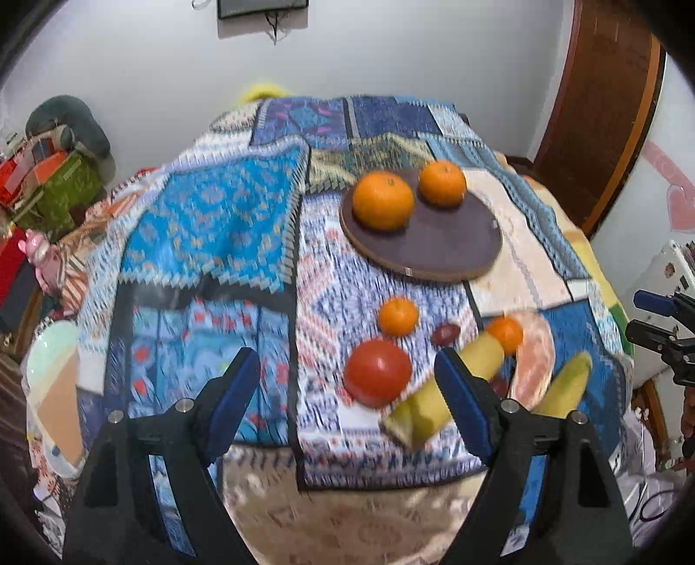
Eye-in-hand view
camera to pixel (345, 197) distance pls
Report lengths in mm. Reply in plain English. The depth of pixel (345, 197) is 304 millimetres.
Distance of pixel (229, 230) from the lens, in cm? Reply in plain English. The distance between the lens and pixel (229, 230) is 25.8 centimetres.
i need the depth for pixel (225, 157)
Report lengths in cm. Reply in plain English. Along the camera's viewing axis, pixel (225, 157) is 39.2 centimetres out.
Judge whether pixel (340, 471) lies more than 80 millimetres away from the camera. Yes
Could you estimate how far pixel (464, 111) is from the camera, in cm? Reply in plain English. Pixel (464, 111) lies at roughly 135.7 centimetres from the camera.
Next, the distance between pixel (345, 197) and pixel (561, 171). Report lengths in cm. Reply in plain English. Measured point to point, pixel (345, 197) and pixel (561, 171) are 214.3 centimetres apart.
